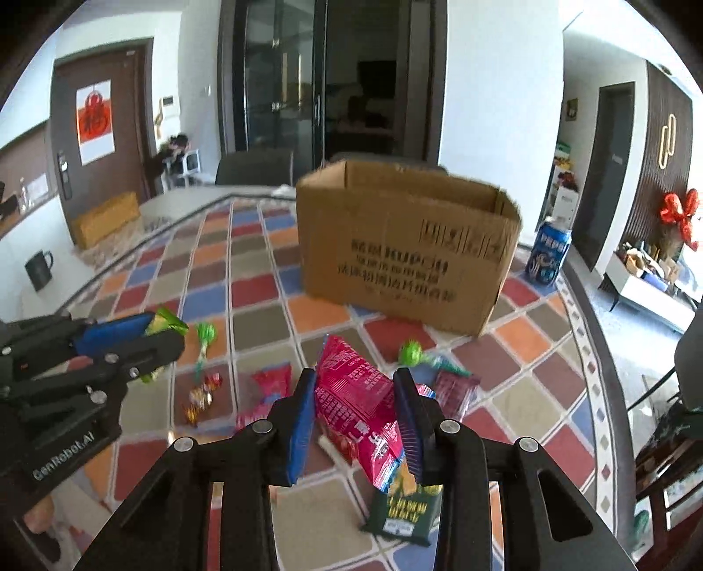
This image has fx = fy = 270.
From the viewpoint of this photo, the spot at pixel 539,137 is 91.5 cm away.
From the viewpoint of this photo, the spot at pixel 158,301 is 33.9 cm away.
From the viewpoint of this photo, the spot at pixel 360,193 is 24.0 cm away.
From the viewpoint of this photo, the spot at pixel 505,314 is 33.4 cm away.
